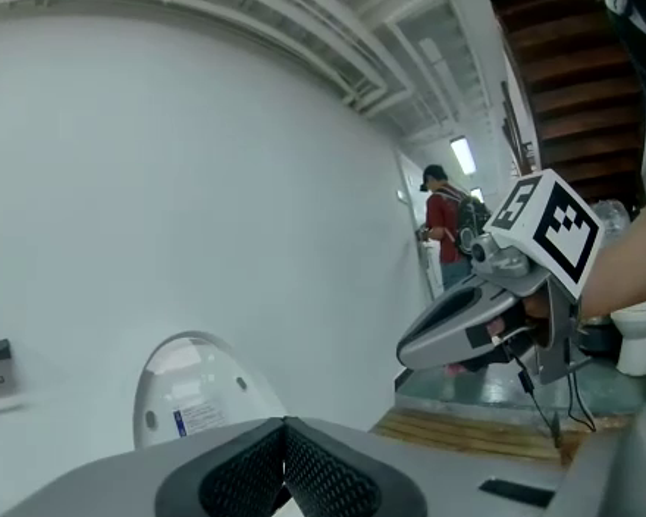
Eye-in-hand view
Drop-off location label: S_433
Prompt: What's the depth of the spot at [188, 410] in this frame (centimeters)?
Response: 40 cm

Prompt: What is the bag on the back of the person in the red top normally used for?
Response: It is used for carrying belongings on one's back.

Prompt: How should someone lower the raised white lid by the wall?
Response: Slowly and gently, without slamming it

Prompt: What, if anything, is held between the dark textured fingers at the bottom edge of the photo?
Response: Nothing clearly visible

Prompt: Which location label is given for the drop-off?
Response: S_433

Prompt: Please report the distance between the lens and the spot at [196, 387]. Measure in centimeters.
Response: 45 cm

